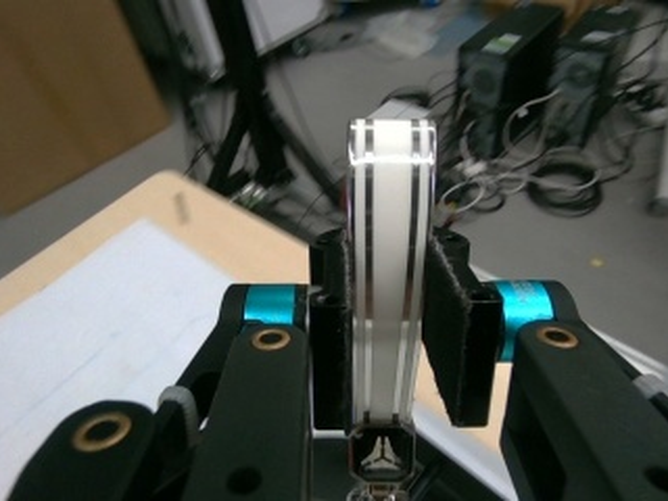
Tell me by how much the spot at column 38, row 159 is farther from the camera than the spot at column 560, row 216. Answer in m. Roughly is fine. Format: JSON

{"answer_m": 0.4}

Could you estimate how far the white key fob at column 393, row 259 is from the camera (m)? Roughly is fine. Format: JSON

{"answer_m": 0.1}

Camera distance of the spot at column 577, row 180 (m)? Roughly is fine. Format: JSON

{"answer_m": 1.4}

